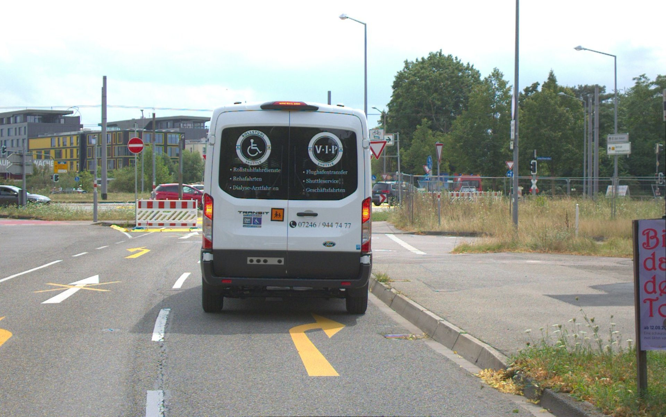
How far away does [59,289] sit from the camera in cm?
1742

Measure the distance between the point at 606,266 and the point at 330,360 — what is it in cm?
1180

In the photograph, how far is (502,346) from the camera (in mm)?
10760

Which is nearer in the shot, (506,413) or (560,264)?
(506,413)

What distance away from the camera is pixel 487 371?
10.3m

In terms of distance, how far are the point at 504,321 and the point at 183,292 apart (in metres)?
5.69

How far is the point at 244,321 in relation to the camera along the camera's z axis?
1354cm

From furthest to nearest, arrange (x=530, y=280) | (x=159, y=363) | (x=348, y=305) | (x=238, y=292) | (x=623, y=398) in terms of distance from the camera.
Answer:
1. (x=530, y=280)
2. (x=238, y=292)
3. (x=348, y=305)
4. (x=159, y=363)
5. (x=623, y=398)

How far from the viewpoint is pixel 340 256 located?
13.0 metres

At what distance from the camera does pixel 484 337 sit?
446 inches

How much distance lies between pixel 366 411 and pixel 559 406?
4.39 ft

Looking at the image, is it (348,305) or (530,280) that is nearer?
(348,305)

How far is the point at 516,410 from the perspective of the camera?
27.7 feet

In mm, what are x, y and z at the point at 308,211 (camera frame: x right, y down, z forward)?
(-238, 74, 13038)

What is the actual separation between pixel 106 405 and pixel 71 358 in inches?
89.0

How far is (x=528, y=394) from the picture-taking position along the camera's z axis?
8855 millimetres

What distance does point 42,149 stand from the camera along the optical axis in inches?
2340

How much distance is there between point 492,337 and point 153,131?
3446 cm

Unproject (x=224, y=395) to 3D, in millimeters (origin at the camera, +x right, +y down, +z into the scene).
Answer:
(-791, 1422, 8897)

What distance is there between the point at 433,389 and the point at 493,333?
8.43ft

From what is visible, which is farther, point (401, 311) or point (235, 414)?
point (401, 311)

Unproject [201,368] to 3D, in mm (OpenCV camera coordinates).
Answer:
(-1103, 1386, 10118)

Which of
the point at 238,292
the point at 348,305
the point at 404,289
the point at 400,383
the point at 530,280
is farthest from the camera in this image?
the point at 530,280
